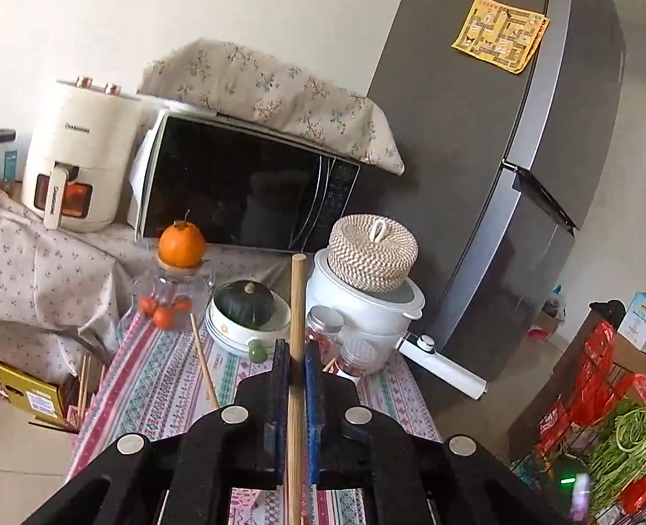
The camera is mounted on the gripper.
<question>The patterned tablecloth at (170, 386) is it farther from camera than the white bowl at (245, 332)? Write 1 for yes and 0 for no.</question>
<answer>0</answer>
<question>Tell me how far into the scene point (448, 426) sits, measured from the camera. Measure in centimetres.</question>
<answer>107.1cm, roughly.</answer>
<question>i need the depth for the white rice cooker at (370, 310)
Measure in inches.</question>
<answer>Roughly 22.4in from the viewpoint.</answer>
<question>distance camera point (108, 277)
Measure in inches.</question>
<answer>Estimated at 22.0in.</answer>
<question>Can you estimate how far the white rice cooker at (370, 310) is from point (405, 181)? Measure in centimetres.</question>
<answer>Just about 45.5cm.</answer>
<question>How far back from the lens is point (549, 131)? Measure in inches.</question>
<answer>Looks like 22.8in.</answer>
